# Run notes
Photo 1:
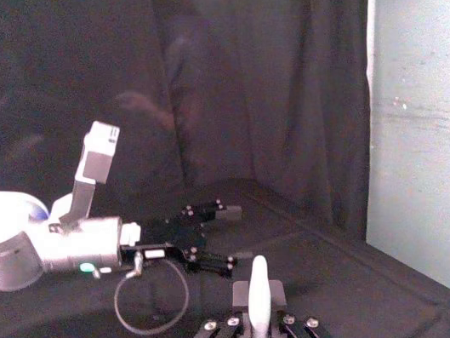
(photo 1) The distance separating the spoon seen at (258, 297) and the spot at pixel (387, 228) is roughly 86.7 centimeters.
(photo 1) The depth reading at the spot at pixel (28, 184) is 73.3 centimeters.
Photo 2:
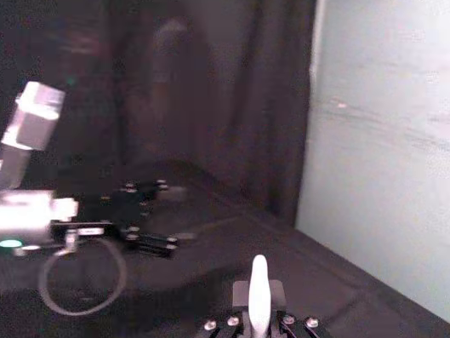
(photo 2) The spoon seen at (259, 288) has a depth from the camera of 13.7 centimeters.
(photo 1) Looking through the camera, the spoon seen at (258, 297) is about 13.3 centimeters away.
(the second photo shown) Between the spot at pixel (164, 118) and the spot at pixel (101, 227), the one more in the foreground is the spot at pixel (101, 227).
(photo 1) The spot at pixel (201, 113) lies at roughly 78.7 centimeters from the camera.
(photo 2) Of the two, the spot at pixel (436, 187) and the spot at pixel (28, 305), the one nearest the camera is the spot at pixel (28, 305).
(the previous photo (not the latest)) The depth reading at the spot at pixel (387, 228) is 88.2 centimeters.
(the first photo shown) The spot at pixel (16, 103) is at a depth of 67.6 centimeters.
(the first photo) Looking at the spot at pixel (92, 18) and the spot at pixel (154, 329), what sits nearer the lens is the spot at pixel (154, 329).
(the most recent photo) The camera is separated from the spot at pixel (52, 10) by 62.6 centimeters.
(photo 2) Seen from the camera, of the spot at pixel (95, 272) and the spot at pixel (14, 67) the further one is the spot at pixel (14, 67).
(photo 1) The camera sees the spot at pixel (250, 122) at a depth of 83.4 centimeters.
